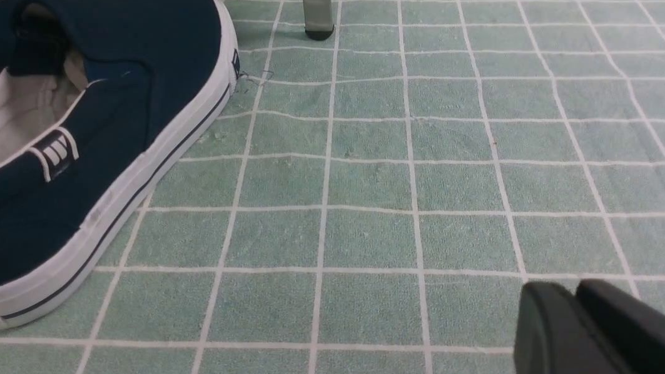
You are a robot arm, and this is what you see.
Operator: Depth order question: does the surface at 622,7 come after the surface at 616,95 going away from the camera? (Y/N)
Robot: Y
Operator: Between the surface at 485,366 and the surface at 7,122, what's closest to the camera?
Robot: The surface at 485,366
Operator: Is the gap between the camera and the surface at 474,48 smaller than 20 centimetres? (Y/N)
Robot: N
Operator: Based on this photo, what's the distance between the surface at 7,122 and the surface at 485,366?
Robot: 26 centimetres
Operator: From the camera, how far is the surface at 59,212?
Robot: 25 centimetres
Operator: How far is the surface at 642,254 from me, looking through this camera?
Robot: 27 centimetres
